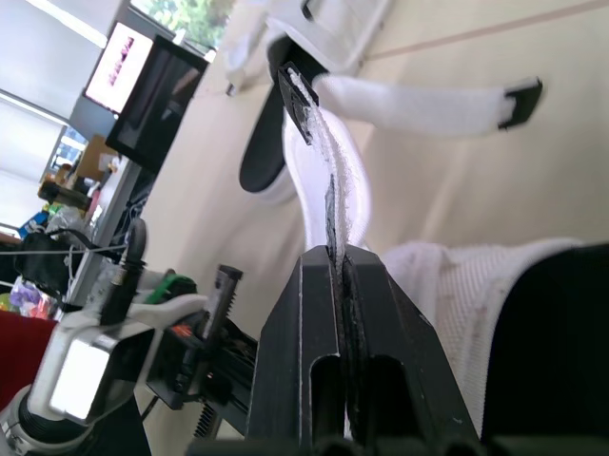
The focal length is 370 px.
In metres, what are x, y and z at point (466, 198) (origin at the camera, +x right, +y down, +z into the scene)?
(0.082, -0.017, 0.188)

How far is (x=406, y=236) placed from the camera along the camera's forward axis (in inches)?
8.24

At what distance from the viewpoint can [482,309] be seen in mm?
99

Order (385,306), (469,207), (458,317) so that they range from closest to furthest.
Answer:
(385,306) → (458,317) → (469,207)

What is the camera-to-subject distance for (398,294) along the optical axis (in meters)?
0.072

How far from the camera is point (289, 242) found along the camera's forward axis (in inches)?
11.60

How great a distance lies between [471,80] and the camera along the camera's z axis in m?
0.212

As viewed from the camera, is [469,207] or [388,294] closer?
[388,294]

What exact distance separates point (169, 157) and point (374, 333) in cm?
70.0

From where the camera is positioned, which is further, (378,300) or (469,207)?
(469,207)

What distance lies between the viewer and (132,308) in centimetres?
20.7

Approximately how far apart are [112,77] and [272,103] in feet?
4.182

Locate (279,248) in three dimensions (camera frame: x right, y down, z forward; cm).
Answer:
(-2.0, 1.3, 30.3)

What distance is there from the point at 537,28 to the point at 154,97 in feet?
3.813

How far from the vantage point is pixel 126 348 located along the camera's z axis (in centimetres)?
18.0

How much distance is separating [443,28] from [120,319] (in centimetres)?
27.0

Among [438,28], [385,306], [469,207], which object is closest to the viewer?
[385,306]

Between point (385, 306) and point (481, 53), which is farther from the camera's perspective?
point (481, 53)

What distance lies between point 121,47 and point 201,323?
143.3 centimetres

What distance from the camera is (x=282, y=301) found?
0.239 feet

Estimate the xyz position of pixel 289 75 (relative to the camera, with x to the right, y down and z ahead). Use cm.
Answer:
(-0.5, -5.2, 12.4)

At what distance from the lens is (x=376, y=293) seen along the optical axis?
0.071m

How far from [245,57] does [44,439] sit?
426 mm
